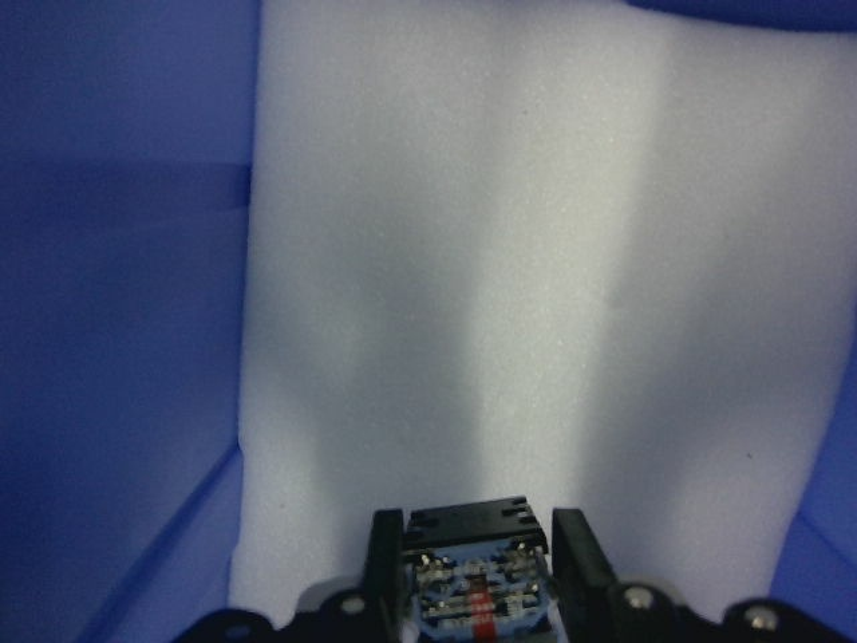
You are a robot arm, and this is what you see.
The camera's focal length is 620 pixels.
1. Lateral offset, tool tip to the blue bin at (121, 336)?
For the blue bin at (121, 336): 7.0cm left.
